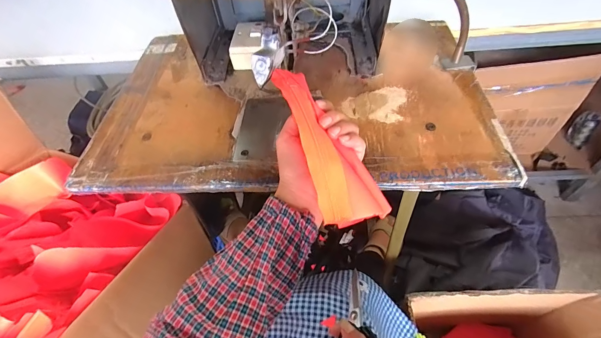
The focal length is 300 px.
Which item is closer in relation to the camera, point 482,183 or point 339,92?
point 482,183

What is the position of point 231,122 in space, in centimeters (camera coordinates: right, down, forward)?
(-10.6, -7.2, 47.1)

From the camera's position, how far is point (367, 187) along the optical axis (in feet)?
0.997

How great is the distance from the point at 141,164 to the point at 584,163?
4.504ft

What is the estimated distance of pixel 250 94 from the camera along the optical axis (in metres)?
0.503

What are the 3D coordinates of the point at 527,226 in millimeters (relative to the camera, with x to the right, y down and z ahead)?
(794, 201, 1068)

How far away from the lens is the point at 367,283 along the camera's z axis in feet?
1.769

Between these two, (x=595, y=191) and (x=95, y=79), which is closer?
(x=595, y=191)

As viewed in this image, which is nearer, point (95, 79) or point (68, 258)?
point (68, 258)

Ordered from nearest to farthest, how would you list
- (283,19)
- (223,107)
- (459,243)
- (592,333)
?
(283,19) < (223,107) < (592,333) < (459,243)

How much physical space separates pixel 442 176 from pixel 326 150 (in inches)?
6.90

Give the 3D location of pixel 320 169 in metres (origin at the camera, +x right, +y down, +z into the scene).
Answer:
(0.020, 0.000, 0.295)

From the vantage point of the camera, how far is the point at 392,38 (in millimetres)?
569

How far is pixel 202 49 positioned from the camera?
20.13 inches

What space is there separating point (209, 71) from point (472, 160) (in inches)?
17.12

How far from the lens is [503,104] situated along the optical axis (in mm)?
908

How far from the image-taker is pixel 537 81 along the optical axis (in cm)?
85.3

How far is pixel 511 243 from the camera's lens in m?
1.022

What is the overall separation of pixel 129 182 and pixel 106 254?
11.4 centimetres

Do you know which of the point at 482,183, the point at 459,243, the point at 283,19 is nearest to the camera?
the point at 482,183

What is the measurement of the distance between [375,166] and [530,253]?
926 mm

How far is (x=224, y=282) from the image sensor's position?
282 mm

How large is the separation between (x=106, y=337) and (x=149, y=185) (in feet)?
0.665
